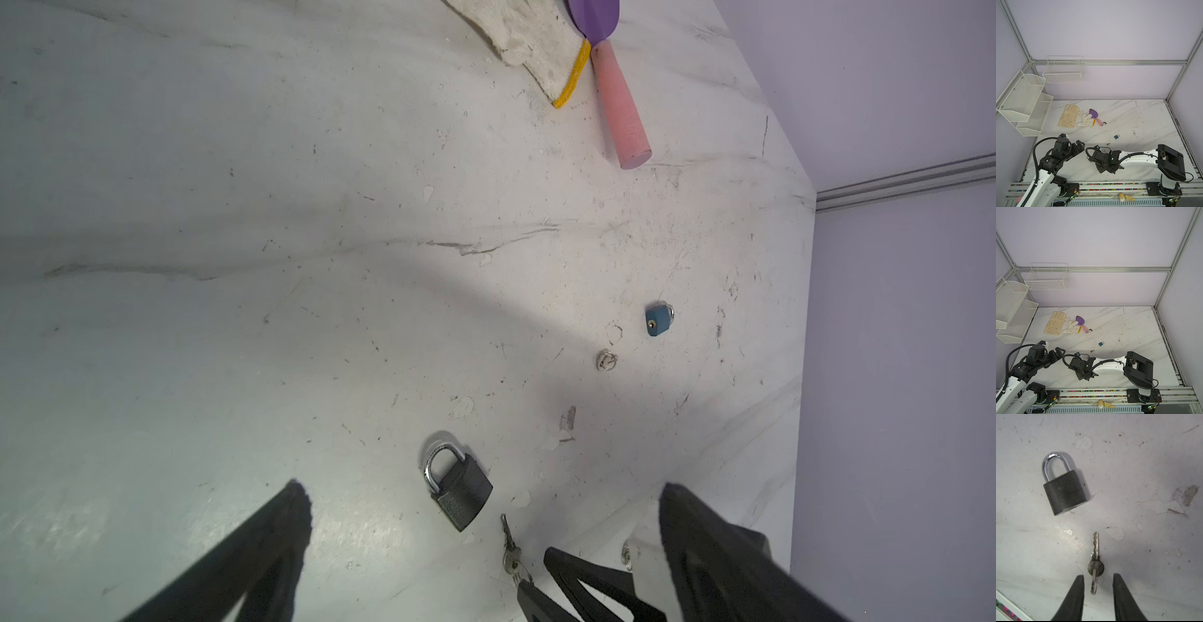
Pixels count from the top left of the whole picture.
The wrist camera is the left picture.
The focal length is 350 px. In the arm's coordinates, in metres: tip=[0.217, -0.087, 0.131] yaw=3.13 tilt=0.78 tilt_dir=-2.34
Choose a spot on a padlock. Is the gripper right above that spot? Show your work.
Padlock: at (460, 493)
Where the gripper would land: (362, 419)
Offset right in the picture ≈ 0.057 m
Offset up in the picture ≈ -0.047 m
Picture right, in the arm's axes = (cos(yaw), sin(yaw)) = (cos(3.13), sin(3.13)) = (-1.000, 0.012)
Picture up, in the arm's axes = (-sin(yaw), cos(yaw)) = (-0.012, -1.000)
Move = offset right × picture right + offset up × picture up = 0.057 × (-1.000, 0.012) + (-0.047) × (-0.012, -1.000) = (-0.056, 0.048) m
Goal = tip + move = (0.217, -0.087) + (-0.056, 0.048) = (0.161, -0.039) m
Distance to move = √((-0.056)² + 0.048²) = 0.074 m
Lined up (within 0.02 m)? 0.074 ≥ 0.02, so no
